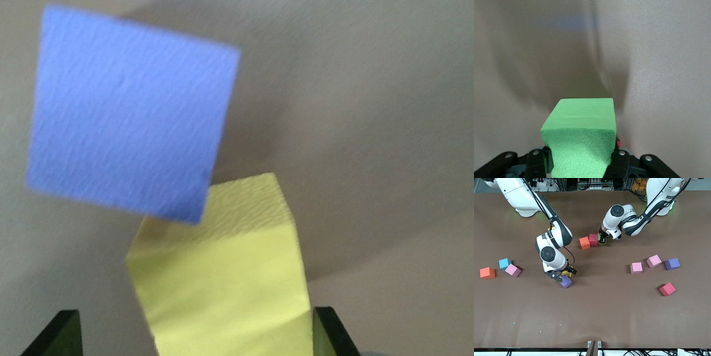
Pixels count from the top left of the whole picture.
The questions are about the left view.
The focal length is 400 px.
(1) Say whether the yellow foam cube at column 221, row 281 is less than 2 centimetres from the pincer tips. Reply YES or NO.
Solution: NO
